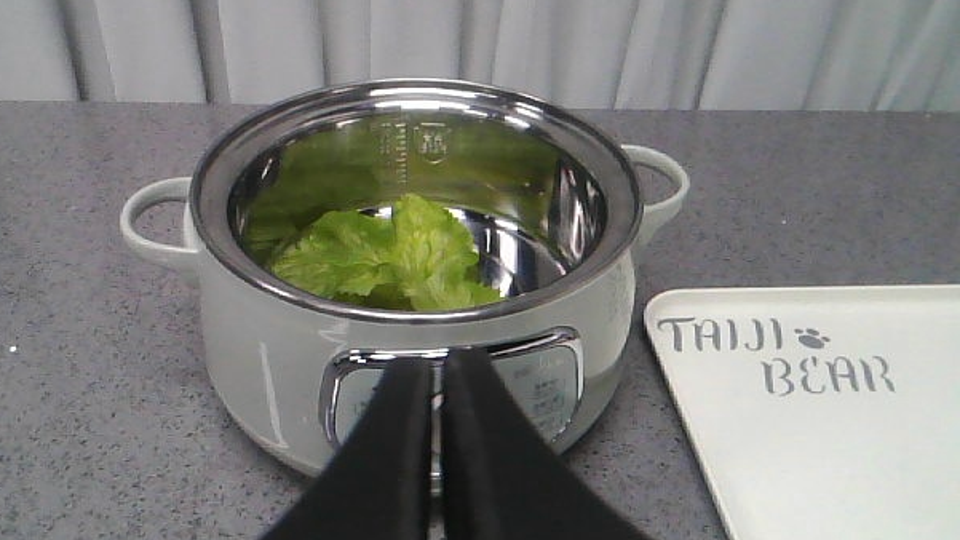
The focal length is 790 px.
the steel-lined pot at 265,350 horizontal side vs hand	left
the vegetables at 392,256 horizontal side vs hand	left
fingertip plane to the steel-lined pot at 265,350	21 centimetres
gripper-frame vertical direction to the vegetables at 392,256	down
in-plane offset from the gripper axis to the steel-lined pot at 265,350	left by 7 centimetres / down by 12 centimetres
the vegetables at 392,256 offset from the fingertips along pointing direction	33 centimetres
